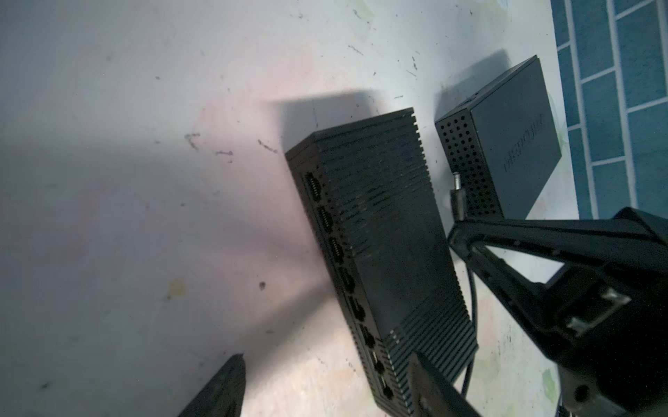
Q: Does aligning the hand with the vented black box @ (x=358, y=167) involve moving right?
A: yes
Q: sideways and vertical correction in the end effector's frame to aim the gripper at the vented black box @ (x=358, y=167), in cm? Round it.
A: It's 2 cm to the right and 6 cm up in the gripper's frame.
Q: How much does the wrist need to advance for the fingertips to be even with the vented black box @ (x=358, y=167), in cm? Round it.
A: I'd say 4 cm.
